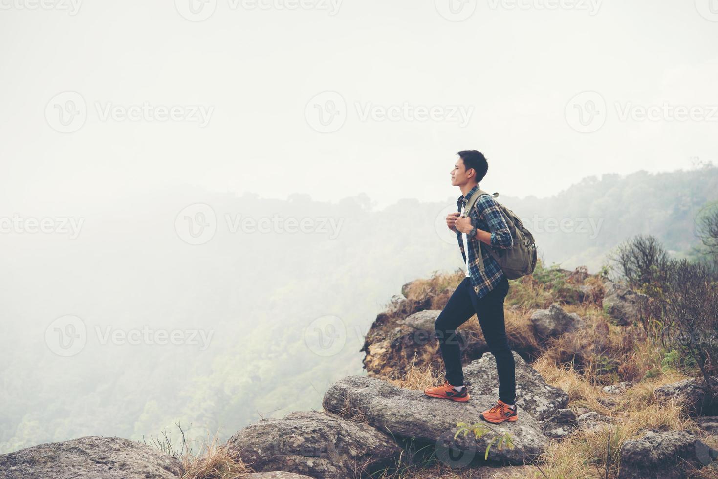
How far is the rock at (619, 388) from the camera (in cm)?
552.0
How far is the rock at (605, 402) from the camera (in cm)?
497.7
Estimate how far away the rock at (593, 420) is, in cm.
430.1
